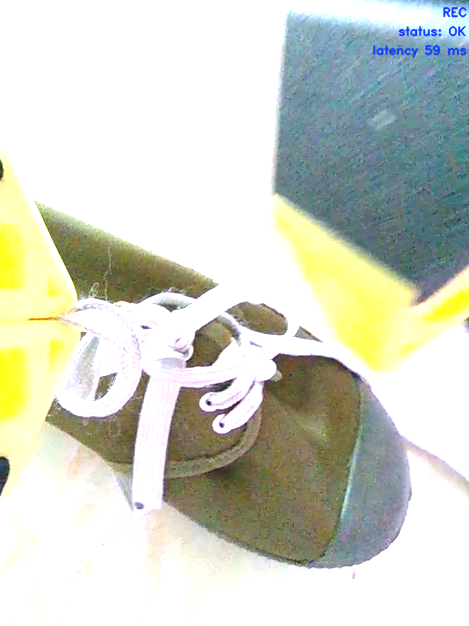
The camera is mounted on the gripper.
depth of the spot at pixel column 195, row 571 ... 204 millimetres
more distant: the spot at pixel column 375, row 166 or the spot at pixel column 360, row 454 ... the spot at pixel column 360, row 454
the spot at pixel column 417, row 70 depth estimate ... 58 millimetres
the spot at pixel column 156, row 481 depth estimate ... 166 millimetres
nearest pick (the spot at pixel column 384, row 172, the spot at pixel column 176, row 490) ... the spot at pixel column 384, row 172
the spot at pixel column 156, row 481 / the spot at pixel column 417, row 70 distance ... 152 millimetres
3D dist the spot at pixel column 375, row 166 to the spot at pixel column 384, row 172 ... 2 millimetres
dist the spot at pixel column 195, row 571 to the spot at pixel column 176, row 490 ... 60 millimetres
